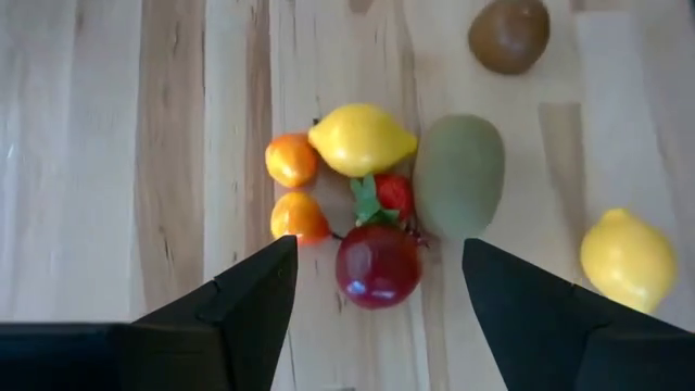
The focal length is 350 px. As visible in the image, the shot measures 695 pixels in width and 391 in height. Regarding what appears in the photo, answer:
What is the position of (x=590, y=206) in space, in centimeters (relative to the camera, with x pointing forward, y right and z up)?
(22.9, 15.8, -0.6)

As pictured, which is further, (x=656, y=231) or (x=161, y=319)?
(x=656, y=231)

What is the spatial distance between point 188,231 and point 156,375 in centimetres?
18.8

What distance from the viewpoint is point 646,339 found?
0.159 feet

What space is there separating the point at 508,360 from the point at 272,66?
218 mm

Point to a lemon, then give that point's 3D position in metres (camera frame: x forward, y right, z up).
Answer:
(363, 138), at (0.193, 0.007, 0.033)

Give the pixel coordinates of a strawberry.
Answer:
(394, 196)

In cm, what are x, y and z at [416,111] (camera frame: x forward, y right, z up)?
(23.5, 4.5, 5.8)

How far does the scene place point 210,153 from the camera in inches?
8.80

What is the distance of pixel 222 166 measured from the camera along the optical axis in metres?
0.222

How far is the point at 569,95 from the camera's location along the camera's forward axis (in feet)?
0.797

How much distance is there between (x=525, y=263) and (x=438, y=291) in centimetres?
13.6

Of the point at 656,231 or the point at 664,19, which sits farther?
the point at 664,19

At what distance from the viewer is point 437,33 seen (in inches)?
9.71

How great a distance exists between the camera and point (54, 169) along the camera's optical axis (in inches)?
8.53

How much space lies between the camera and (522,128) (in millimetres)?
237

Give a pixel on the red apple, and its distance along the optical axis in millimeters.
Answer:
(377, 266), 176 millimeters

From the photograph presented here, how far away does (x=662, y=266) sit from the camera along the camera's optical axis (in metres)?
0.185

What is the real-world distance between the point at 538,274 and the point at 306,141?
15.3cm

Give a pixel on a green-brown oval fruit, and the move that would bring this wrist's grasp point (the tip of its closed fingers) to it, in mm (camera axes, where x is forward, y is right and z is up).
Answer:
[458, 177], offset (74, 47, 30)

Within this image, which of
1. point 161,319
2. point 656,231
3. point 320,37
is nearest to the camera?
point 161,319
